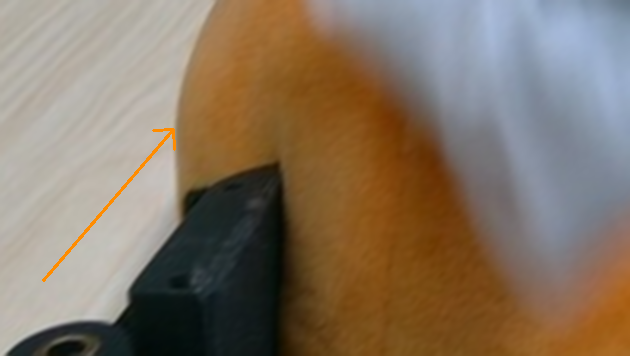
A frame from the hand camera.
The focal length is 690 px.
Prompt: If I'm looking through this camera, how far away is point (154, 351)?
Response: approximately 7.1 centimeters

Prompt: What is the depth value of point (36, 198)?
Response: approximately 20.9 centimeters

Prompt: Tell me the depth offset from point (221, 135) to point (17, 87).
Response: approximately 13.5 centimeters

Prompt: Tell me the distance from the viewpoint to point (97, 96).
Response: approximately 23.2 centimeters

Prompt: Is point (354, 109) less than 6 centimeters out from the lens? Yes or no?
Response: no

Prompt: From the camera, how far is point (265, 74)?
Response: approximately 9.2 centimeters

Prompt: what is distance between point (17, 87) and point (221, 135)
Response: approximately 15.8 centimeters

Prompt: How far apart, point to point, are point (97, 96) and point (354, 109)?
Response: approximately 16.8 centimeters

